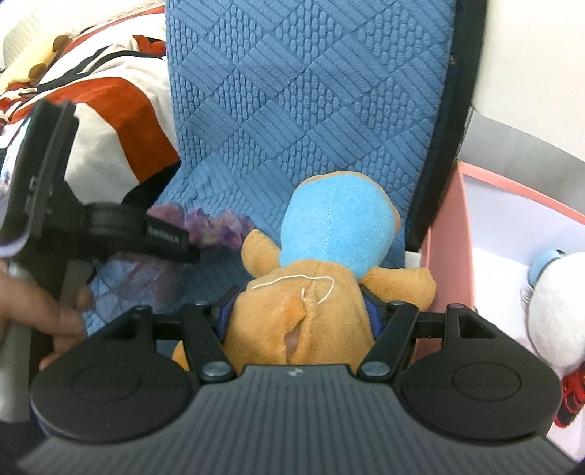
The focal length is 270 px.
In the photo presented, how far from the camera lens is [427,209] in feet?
0.878

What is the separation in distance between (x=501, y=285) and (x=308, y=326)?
0.294m

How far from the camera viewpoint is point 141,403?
44 millimetres

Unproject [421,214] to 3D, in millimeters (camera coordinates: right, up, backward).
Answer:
(134, 26, -274)

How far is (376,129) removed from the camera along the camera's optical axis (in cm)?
26.5

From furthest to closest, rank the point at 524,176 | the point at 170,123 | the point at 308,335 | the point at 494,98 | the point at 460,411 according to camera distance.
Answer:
1. the point at 524,176
2. the point at 170,123
3. the point at 494,98
4. the point at 308,335
5. the point at 460,411

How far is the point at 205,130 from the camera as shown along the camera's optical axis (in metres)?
0.331

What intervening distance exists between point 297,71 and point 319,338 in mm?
262

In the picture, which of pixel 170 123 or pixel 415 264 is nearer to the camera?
pixel 415 264

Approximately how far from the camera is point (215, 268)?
10.91 inches

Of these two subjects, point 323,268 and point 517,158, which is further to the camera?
point 517,158

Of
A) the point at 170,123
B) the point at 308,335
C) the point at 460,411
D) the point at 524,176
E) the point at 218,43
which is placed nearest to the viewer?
the point at 460,411

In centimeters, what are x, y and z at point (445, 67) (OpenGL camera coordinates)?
(13.4, 15.6, -18.4)

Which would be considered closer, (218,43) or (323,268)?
(323,268)

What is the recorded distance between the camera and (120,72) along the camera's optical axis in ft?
1.087

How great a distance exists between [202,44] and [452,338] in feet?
1.167

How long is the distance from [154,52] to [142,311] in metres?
0.559

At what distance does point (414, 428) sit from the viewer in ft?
0.132

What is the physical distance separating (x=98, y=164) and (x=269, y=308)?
0.345 meters

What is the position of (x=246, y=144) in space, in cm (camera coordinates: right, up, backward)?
(-6.6, 11.9, -32.7)

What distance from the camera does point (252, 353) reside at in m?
0.092

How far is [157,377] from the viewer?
0.172 feet

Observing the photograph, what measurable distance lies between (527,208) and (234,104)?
0.363m
